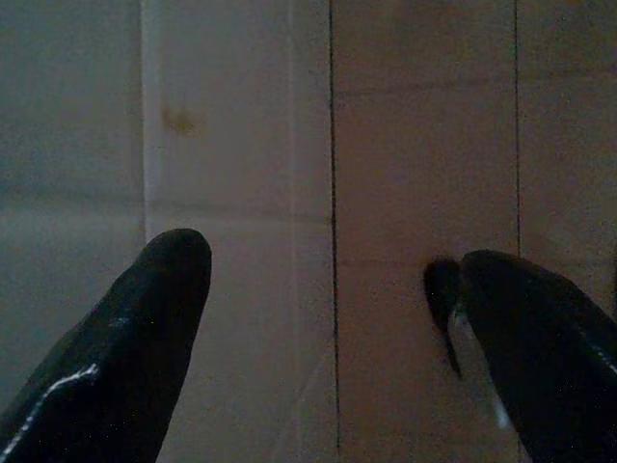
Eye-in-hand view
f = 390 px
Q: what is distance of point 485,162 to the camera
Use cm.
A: 61.7 cm
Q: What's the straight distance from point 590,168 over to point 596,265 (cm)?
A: 14.8 cm
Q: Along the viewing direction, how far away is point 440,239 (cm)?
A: 63.9 cm
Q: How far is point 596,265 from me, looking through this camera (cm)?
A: 59.6 cm
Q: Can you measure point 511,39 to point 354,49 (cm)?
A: 24.2 cm
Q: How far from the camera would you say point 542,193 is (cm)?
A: 60.4 cm
